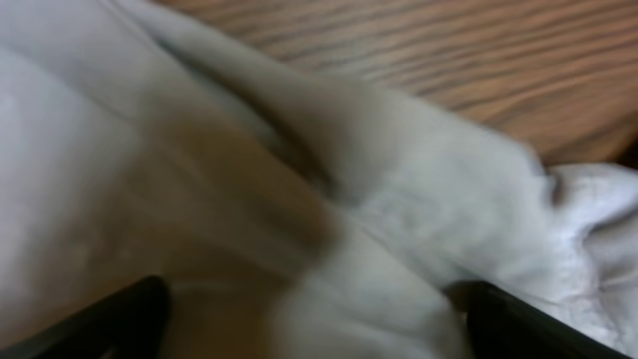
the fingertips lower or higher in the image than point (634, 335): higher
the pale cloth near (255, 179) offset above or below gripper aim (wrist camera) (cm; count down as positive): -3.0
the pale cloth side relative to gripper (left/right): left
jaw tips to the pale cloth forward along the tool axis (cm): 1.7
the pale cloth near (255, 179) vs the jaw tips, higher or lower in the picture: higher
